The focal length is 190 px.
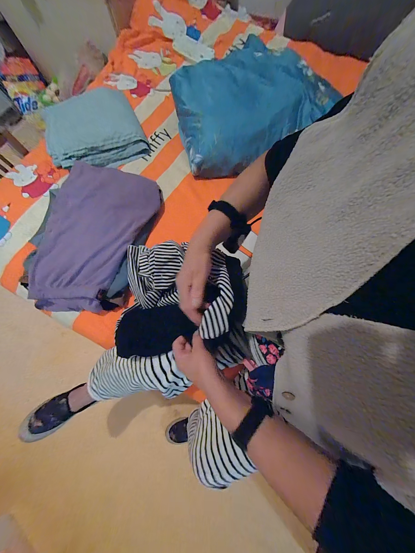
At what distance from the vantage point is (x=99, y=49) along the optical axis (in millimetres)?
943

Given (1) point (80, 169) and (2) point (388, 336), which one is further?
(1) point (80, 169)

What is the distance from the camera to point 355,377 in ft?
0.539

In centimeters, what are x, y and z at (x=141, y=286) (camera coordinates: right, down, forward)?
(-17.5, 2.7, 50.0)

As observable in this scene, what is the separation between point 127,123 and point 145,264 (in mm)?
577

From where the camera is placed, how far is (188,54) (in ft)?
2.700

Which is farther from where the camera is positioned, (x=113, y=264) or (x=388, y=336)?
(x=113, y=264)

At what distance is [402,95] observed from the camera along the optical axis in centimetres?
14.5

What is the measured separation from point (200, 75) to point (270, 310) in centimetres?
81.2

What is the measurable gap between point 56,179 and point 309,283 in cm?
86.1

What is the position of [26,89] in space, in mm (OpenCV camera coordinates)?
(-1344, -1395, 1399)

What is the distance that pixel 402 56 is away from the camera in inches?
5.55

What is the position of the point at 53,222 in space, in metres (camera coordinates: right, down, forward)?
(-0.462, -0.161, 0.562)

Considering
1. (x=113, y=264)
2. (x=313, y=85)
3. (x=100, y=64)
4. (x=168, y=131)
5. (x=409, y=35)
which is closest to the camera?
(x=409, y=35)

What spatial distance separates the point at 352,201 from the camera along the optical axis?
0.574 feet

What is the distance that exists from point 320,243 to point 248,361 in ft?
1.019

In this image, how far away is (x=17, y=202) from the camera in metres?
0.633

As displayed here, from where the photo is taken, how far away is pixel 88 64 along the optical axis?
979 millimetres

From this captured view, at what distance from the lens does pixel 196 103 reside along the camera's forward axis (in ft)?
2.012

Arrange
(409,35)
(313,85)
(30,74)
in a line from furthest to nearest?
(30,74)
(313,85)
(409,35)

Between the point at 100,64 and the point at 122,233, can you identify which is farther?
the point at 100,64

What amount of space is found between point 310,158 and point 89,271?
549mm

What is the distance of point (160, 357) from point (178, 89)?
2.756 ft
